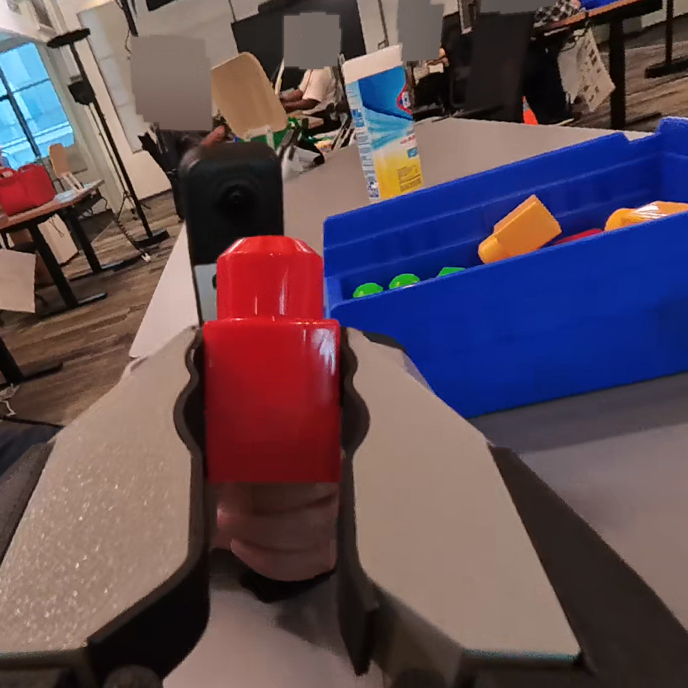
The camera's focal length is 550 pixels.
Prompt: Estimate the extra distance from the camera to point x=421, y=144 compared with the red single-stud block near x=271, y=383. Report lengths in cm. Number only.
Response: 124.2

Prompt: Give me the depth of the wipes canister near x=381, y=127. Report lengths in cm. Number only.
Response: 83.1

Prompt: distance camera the blue bin near x=613, y=298
Report lengths in cm. Number only.
Response: 32.1

Prompt: How far is point x=348, y=491 from me, looking through this camera? Report lengths in cm. Number only.
Response: 8.4

